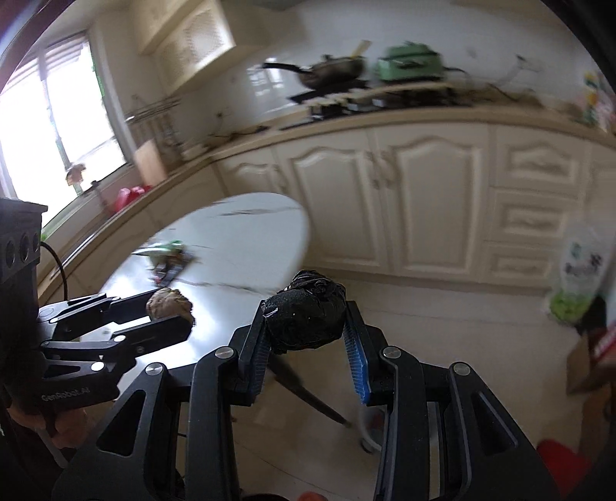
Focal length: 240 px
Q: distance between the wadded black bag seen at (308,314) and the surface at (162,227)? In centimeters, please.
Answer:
96.2 cm
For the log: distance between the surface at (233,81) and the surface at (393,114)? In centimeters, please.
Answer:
116.1 cm
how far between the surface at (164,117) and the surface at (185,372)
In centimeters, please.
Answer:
164.6 cm
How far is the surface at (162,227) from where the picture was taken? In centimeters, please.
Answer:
85.0 cm
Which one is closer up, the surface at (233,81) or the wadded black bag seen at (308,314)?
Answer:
the wadded black bag seen at (308,314)
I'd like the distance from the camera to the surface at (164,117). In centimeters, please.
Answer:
115.9 cm
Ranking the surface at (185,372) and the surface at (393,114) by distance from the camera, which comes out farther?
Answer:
the surface at (393,114)
